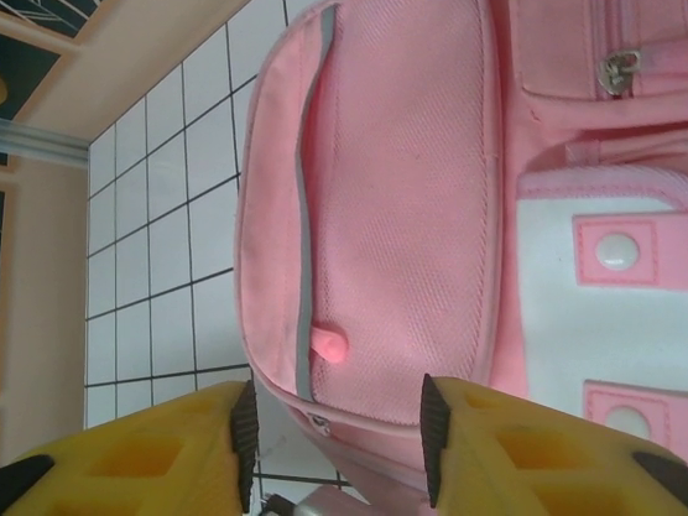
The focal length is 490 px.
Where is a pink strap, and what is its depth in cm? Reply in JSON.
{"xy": [662, 250], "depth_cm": 15.3}
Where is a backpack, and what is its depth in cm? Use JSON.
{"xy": [483, 184], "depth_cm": 19.7}
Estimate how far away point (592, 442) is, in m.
0.065
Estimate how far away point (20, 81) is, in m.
0.690
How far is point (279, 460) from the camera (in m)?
0.438
